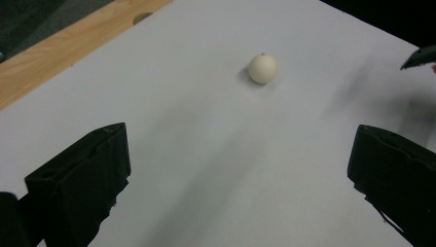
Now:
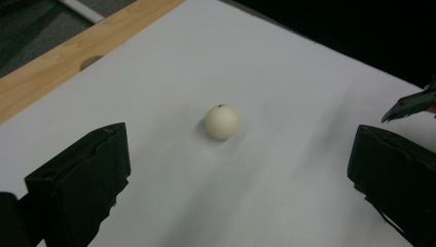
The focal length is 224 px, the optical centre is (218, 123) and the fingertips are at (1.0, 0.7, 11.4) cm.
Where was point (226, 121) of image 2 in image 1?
[266, 67]
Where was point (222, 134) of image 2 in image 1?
[262, 79]
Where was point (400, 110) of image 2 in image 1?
[417, 57]
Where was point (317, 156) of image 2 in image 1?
[339, 107]
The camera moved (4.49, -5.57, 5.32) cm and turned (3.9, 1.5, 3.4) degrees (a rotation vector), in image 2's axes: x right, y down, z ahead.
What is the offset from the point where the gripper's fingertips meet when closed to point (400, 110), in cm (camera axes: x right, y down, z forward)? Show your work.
Same point in image 1: (417, 57)
Lens distortion: small
Without the rotation = (417, 57) rotated by (-3.9, -1.5, -3.4) degrees = (400, 64)
Parallax in y = 64 - 110 = -46 px
Pixels from centre = 64 - 123 = -59 px
Depth = (focal length * move down - pixels from centre * move ahead) / parallax = (224 * (-5.57) - (-59) * 5.32) / (-46) = (-1247.68 - (-313.88)) / (-46) = -933.8 / (-46) = 20.3 cm
Right of the camera ≈ 16.7 cm
Down from the camera ≈ -1.2 cm
Offset = (right, down, depth) - fingertips = (16.7, -1.2, 20.3) - (1.0, 0.7, 11.4) = (15.7, -1.9, 8.9) cm
Between the fingers? no
